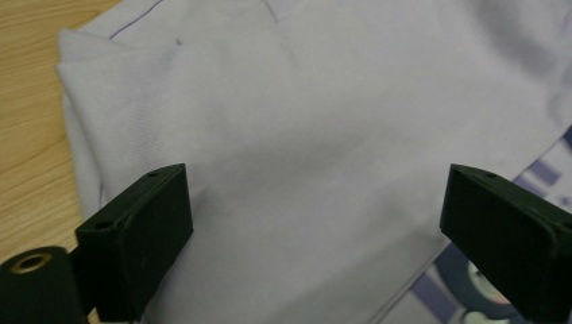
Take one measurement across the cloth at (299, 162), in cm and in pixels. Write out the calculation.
Actual size: about 18.2 cm
Edges: (74, 162), (529, 162)
Apparent size = 529 - 74 = 455 px
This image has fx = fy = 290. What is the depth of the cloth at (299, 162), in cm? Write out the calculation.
Depth = focal length * actual size / apparent size = 290 * 18.2 / 455 = 11.6 cm
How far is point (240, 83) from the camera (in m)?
0.131
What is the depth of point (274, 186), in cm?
9.9
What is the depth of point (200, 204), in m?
0.093
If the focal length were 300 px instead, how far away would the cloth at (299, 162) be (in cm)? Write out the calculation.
Depth = focal length * actual size / apparent size = 300 * 18.2 / 455 = 12.0 cm
